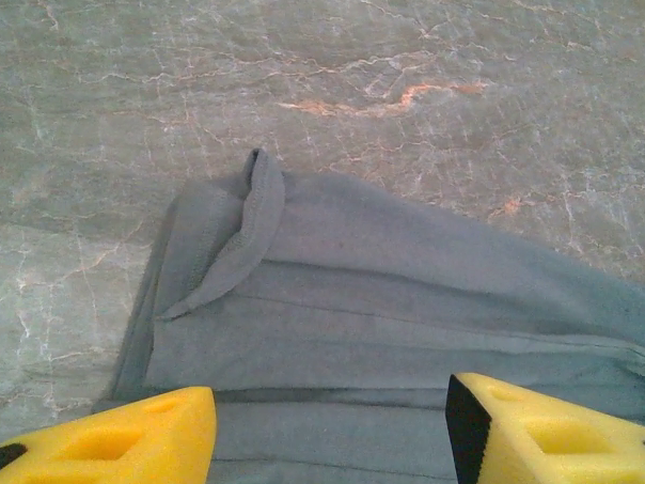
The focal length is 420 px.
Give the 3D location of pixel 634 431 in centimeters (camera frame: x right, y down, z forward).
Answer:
(4.8, 2.9, 6.4)

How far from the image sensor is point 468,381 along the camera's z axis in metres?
0.082

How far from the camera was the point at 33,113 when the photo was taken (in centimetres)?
21.0

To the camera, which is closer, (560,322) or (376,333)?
(376,333)

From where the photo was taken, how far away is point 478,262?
0.942 feet

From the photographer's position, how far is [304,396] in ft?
0.729

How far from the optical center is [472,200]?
30.1cm

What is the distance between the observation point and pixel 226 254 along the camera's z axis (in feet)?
0.744

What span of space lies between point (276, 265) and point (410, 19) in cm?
23.0

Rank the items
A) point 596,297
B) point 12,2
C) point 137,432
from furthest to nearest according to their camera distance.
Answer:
1. point 596,297
2. point 12,2
3. point 137,432

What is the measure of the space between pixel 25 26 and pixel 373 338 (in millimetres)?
252

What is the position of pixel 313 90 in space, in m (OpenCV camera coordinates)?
(-0.006, -0.100, 0.275)

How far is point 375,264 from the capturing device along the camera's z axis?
25.8 centimetres

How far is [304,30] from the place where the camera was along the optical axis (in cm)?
28.6

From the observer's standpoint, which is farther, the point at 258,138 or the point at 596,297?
the point at 596,297

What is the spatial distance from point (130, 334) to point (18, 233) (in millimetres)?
70

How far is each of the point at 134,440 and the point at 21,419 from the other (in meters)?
0.152

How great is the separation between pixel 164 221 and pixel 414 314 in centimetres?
15.5

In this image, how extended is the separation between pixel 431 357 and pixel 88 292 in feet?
0.630

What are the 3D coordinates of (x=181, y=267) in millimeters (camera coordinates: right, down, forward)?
(-73, 13, 216)

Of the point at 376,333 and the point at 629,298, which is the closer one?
the point at 376,333

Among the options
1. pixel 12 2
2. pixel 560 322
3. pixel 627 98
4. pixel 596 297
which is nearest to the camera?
pixel 12 2

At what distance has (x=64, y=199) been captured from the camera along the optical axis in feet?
0.672
